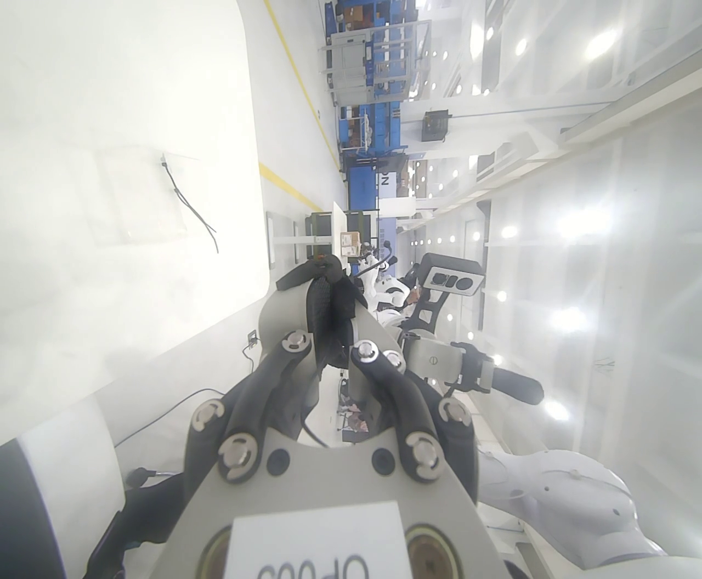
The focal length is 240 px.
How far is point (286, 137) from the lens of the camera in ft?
8.186

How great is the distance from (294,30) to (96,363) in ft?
12.536

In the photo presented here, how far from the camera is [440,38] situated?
4680 mm

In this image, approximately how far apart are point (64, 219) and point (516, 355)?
6.058 meters

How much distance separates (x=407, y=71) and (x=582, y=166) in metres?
3.273

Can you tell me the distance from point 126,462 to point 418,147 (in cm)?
583.4

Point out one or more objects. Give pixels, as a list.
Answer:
- black strand (187, 204)

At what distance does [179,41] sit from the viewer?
325 millimetres

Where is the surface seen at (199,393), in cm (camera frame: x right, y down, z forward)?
(-75.0, 57.4, 132.8)

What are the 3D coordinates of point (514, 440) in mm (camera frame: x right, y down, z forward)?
(3423, 2952, 4743)

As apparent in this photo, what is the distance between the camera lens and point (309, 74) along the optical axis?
126.27 inches

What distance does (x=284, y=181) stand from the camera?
247.2cm

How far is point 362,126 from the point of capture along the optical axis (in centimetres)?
505.9

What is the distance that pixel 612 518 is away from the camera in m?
0.322

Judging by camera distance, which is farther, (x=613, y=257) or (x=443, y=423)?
(x=613, y=257)

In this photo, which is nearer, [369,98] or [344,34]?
[344,34]

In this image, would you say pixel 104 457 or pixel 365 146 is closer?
pixel 104 457

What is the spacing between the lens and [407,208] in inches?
245.67
